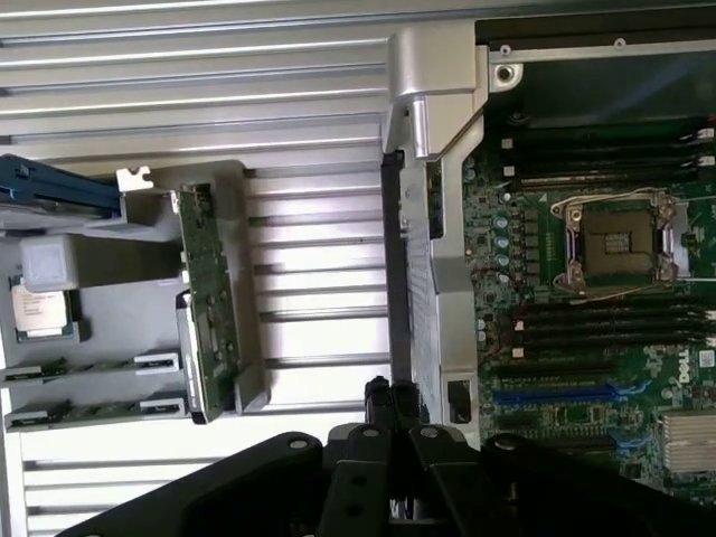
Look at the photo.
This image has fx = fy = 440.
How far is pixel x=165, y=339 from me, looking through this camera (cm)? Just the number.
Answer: 35.9
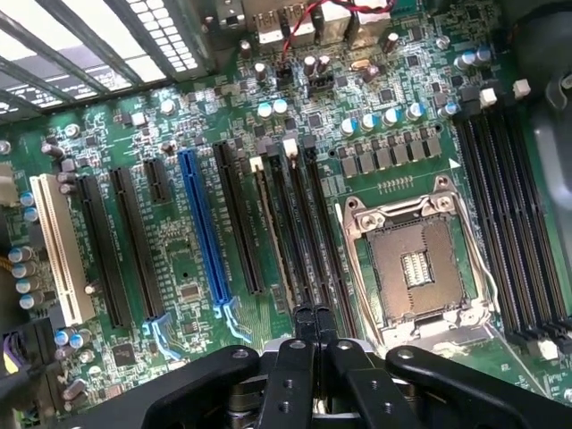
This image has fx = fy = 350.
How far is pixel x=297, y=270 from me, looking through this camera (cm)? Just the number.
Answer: 20.8
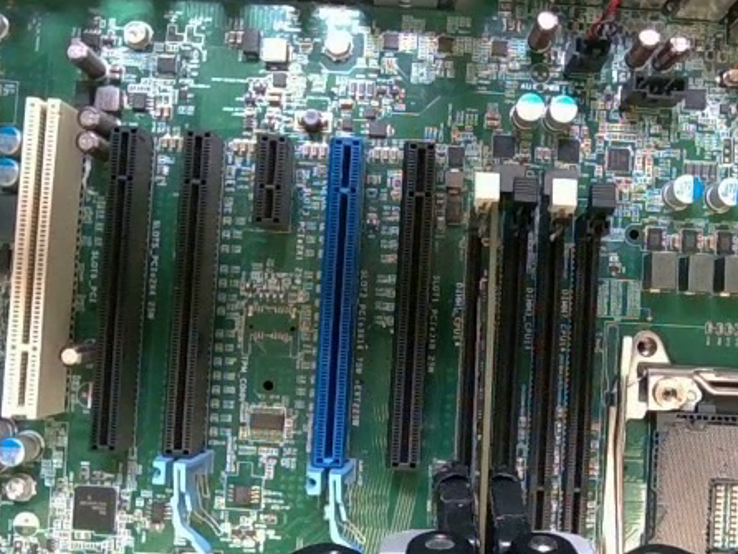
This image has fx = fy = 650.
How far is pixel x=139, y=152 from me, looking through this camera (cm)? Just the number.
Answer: 18.7
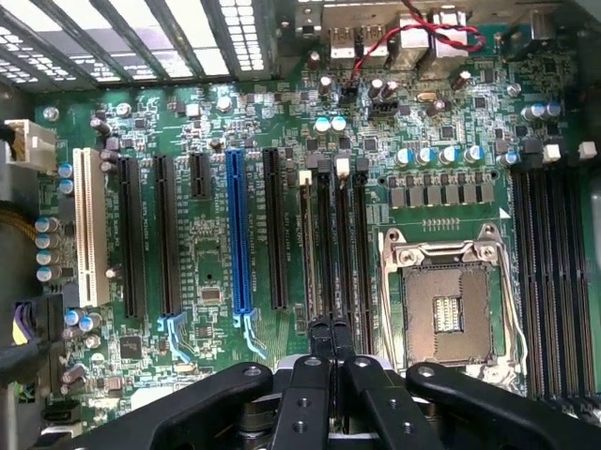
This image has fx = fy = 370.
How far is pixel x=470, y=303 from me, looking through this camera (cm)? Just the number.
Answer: 21.1
